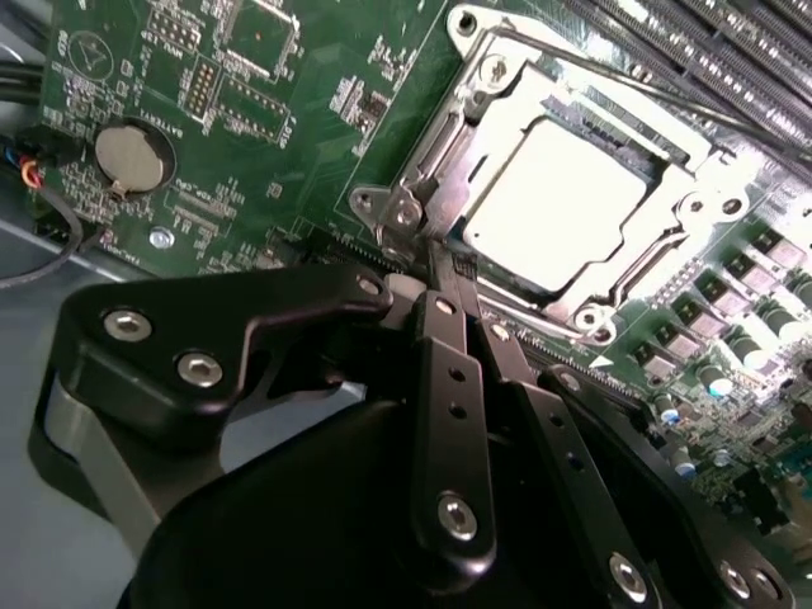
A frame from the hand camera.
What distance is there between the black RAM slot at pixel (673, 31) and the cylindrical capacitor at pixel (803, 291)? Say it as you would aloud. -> ten centimetres
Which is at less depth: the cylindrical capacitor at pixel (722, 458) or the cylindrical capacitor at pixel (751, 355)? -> the cylindrical capacitor at pixel (751, 355)
